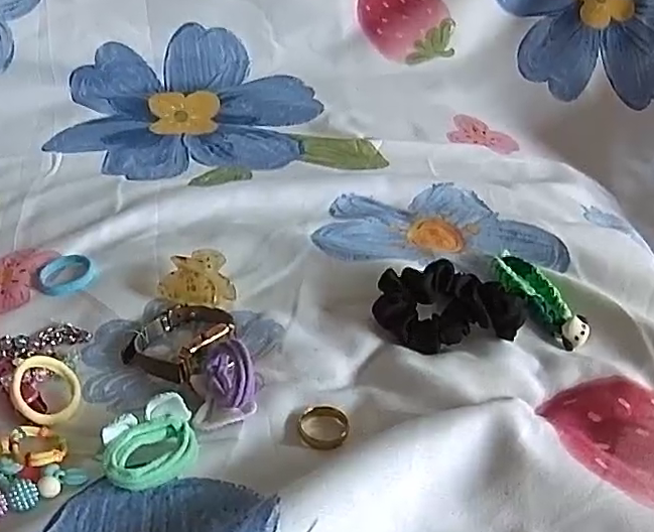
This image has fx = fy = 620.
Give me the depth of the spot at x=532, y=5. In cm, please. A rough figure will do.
69
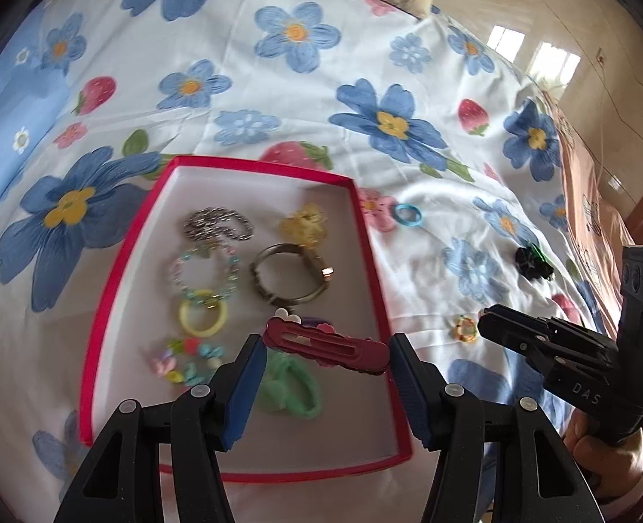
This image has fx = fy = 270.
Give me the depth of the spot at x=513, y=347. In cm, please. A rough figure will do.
14
